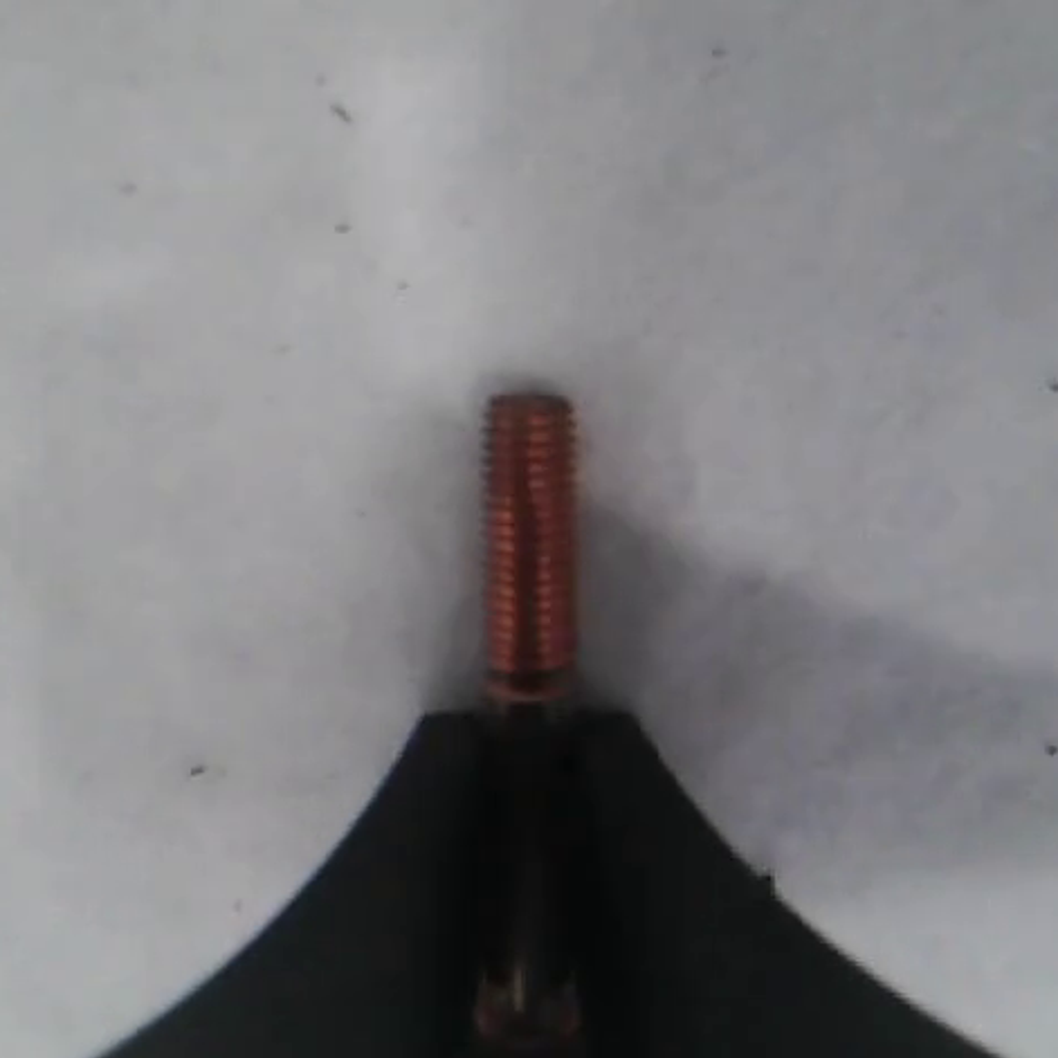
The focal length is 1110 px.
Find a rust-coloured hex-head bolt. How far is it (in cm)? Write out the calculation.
Pixel: (531, 443)
Endpoints: (531, 394), (531, 701)
Apparent span = 701 - 394 = 307 px
Physical span ≈ 3.1 cm
Distance from the camera = focal length × physical span / apparent span = 1110 × 3.1 / 307 = 11.2 cm
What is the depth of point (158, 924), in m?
0.131
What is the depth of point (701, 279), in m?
0.107
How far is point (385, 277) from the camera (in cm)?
10.9
